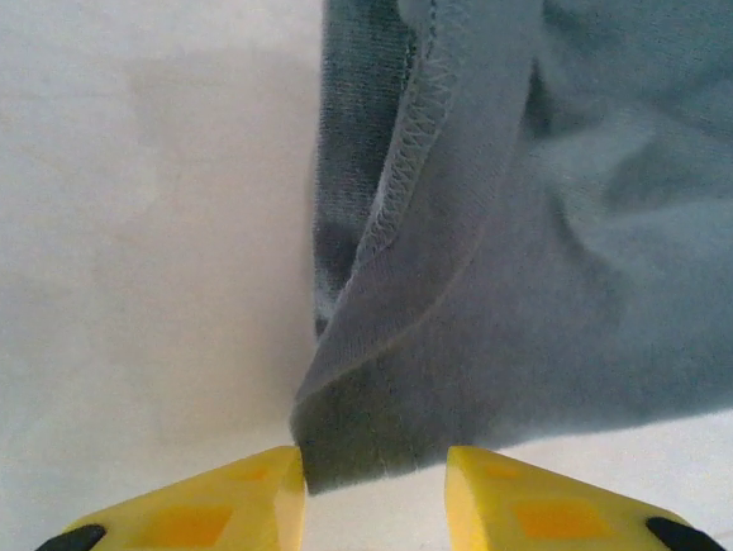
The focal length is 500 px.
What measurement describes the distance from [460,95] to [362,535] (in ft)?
0.324

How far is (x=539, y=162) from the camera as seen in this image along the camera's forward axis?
0.096 meters

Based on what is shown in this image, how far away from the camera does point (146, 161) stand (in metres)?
0.082

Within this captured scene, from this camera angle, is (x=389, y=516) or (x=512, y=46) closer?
(x=512, y=46)

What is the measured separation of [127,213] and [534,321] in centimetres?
8.2

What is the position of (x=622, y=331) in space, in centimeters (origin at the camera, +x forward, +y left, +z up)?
(11.2, -5.8, -1.3)

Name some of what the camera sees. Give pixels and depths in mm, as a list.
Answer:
- t-shirt (556, 236): 102 mm

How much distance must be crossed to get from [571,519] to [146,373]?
76 mm

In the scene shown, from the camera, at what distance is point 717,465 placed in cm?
14.1

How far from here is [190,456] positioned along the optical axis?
0.099 metres

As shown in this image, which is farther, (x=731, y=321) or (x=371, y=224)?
(x=731, y=321)

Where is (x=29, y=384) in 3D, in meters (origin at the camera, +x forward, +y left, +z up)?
(0.088, 0.060, -0.019)

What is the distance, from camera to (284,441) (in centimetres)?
10.4

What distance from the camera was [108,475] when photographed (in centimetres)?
9.6

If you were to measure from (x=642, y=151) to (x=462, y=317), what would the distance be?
0.048 m

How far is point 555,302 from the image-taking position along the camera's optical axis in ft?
0.350

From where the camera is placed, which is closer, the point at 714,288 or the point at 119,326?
the point at 119,326

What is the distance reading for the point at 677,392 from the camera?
120 mm
